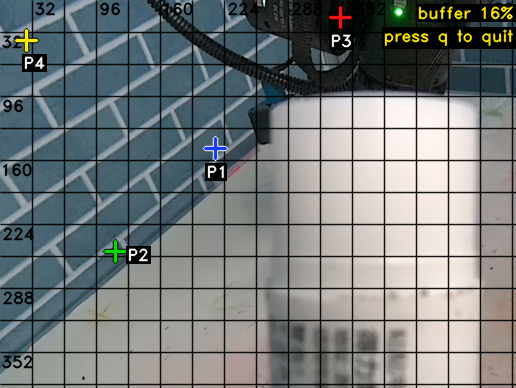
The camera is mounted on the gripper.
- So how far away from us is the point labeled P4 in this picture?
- It's 0.55 m away.
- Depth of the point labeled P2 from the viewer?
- Its depth is about 0.64 m.
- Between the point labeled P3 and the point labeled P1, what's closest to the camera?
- The point labeled P3 sits closer.
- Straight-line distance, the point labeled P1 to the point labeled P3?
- About 0.41 m apart.
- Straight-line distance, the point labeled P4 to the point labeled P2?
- Straight line: 0.21 m.
